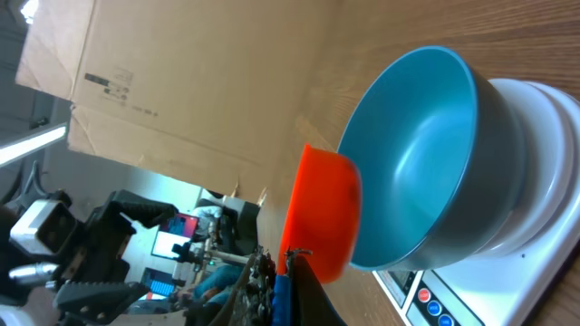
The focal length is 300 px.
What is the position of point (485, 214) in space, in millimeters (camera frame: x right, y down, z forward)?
(106, 28, 156)

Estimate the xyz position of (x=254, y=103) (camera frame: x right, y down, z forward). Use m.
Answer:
(-0.113, -0.198, 1.006)

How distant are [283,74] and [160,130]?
18.14 inches

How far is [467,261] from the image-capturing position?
0.705 feet

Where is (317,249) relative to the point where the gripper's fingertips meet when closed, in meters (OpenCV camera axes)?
(0.013, 0.001, 0.026)

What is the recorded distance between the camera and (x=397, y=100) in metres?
0.270

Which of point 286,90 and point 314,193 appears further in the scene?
point 286,90

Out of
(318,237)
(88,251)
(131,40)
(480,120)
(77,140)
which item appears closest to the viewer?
(318,237)

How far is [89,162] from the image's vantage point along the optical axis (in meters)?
3.535

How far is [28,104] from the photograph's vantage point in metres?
3.192

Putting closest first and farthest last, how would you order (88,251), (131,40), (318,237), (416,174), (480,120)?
1. (318,237)
2. (480,120)
3. (416,174)
4. (88,251)
5. (131,40)

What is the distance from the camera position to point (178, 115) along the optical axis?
99.5cm

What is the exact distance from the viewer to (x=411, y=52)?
0.727ft

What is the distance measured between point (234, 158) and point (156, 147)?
0.900 ft

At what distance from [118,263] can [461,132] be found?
1.291ft

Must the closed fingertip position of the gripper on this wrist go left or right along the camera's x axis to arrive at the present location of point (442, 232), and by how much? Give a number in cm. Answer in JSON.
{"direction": "right", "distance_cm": 8.1}

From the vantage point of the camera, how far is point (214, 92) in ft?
3.213

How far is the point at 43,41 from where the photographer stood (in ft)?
2.869

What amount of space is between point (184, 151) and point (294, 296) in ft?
3.443

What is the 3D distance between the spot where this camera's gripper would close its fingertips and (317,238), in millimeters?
29

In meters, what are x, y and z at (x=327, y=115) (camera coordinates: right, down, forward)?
(0.095, -0.110, 0.699)

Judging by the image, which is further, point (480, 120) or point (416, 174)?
point (416, 174)

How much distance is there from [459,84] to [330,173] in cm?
15.6

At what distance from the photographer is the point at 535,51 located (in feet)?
0.801

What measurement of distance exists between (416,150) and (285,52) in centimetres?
77.1

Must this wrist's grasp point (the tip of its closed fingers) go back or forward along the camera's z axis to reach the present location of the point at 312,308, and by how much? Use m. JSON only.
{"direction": "back", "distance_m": 0.034}

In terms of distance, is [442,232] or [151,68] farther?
[151,68]
